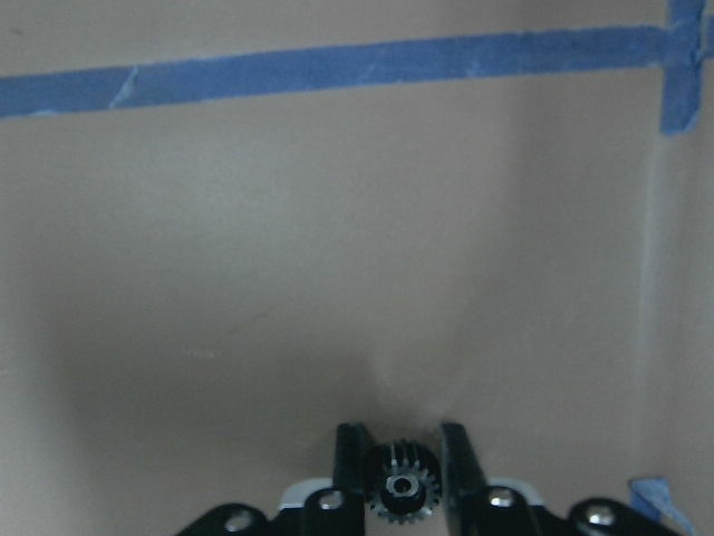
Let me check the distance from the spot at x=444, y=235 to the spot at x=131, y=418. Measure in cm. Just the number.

10.7

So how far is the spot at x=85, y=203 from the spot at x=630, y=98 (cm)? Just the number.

14.5

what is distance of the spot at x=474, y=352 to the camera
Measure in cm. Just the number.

14.9

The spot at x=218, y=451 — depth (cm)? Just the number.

15.7

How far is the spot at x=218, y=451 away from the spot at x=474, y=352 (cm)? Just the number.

8.3

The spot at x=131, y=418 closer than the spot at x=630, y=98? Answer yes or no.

No.

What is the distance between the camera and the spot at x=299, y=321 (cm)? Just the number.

14.7

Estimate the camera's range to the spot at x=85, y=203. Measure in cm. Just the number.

13.9

